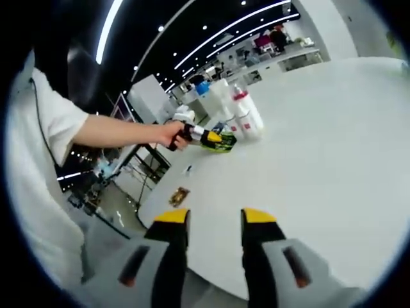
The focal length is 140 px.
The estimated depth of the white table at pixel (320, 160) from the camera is 18.7cm.
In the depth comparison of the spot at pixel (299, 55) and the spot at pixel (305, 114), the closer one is the spot at pixel (305, 114).
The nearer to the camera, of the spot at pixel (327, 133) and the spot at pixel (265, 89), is the spot at pixel (327, 133).
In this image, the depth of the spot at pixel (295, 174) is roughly 20.5cm.
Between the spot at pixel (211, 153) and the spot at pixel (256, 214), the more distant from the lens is the spot at pixel (211, 153).
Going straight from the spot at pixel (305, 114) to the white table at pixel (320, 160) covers 18.8cm.
